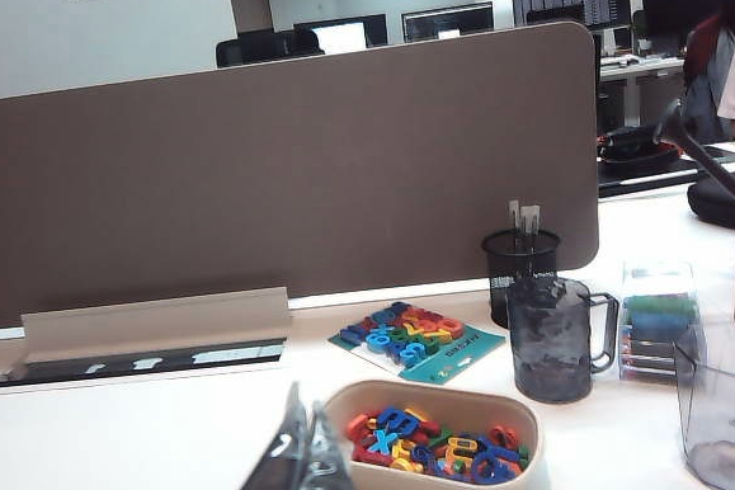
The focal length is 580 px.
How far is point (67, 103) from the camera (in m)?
0.738
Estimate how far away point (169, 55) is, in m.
2.356
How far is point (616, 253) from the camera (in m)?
0.864
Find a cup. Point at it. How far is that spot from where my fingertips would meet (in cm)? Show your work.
Where the fingertips would meet: pixel (306, 419), depth ~ 9.6 cm
Cup: pixel (549, 307), depth ~ 52.2 cm
Ahead = object depth - fingertip depth = 52.2 - 9.6 = 42.6 cm
Right of the fingertips ~ 17.9 cm
Down from the fingertips ~ 6.5 cm
Total distance = sqrt(ahead**2 + right**2 + down**2) = sqrt(42.6**2 + 17.9**2 + 6.5**2) = 46.7 cm
